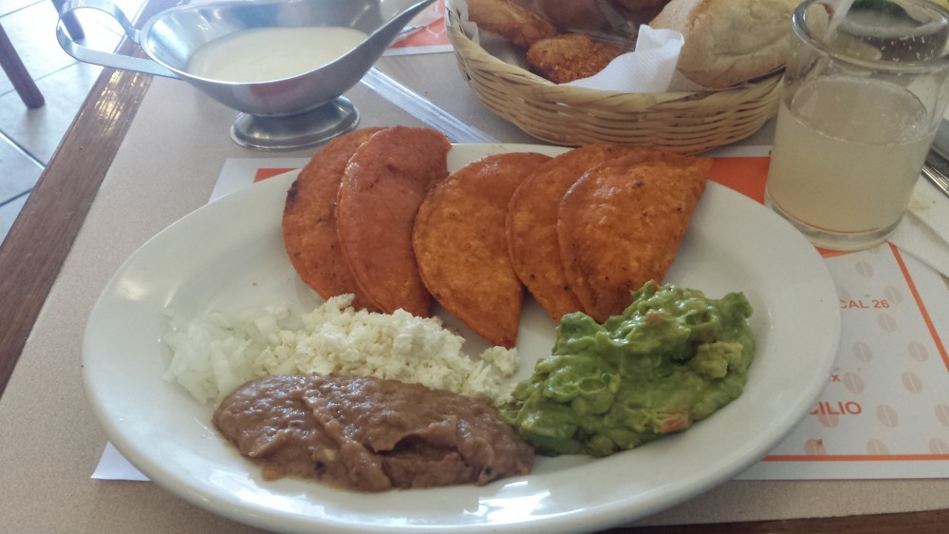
Tip to tip, the green guacamole chunk measures about 0.093 m.
The object referred to as the refried beans is roughly 0.117 m long.
Of the fried red tortilla located at (474,243) and the refried beans, nearest the camera position is the refried beans.
